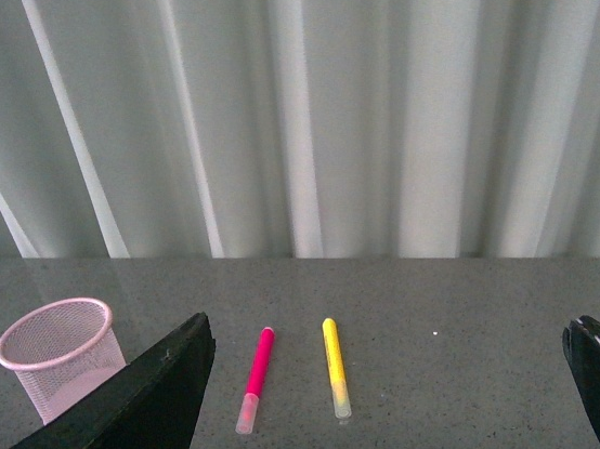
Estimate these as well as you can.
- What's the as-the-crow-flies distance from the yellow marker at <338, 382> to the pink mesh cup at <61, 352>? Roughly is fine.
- 271 millimeters
